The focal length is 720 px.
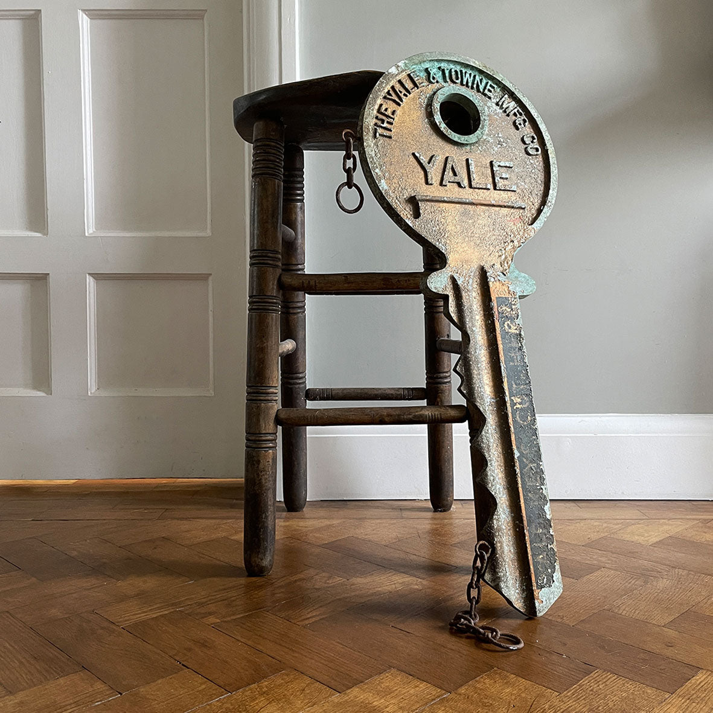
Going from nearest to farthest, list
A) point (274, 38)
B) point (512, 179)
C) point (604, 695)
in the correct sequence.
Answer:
1. point (604, 695)
2. point (512, 179)
3. point (274, 38)

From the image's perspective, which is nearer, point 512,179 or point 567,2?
point 512,179

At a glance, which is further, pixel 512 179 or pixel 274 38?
pixel 274 38

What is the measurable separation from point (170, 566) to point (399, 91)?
2.62 feet

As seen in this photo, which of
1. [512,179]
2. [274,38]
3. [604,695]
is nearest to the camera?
[604,695]

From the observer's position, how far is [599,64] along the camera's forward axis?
1.59 m

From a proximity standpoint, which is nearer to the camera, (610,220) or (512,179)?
(512,179)

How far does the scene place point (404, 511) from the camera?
4.87ft

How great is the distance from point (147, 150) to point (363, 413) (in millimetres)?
1092

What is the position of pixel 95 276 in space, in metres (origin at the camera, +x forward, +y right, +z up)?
(1.81, -0.65, 0.20)

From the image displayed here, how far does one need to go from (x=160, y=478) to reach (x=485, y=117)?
124 cm

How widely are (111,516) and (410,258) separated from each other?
0.84 meters

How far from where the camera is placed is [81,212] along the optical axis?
70.9 inches

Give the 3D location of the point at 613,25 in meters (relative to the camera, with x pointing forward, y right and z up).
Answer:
(1.59, 0.57, 0.73)

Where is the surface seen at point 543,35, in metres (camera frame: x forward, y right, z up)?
(1.59, 0.41, 0.71)

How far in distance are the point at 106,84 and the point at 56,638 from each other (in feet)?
4.61

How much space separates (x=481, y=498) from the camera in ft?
3.12

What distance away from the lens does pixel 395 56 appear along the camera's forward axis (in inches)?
62.9

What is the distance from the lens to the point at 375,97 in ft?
3.20

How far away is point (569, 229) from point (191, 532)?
1.02 metres

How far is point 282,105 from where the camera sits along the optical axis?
43.8 inches

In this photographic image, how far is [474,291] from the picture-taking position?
100cm

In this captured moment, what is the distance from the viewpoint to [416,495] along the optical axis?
1.60 meters
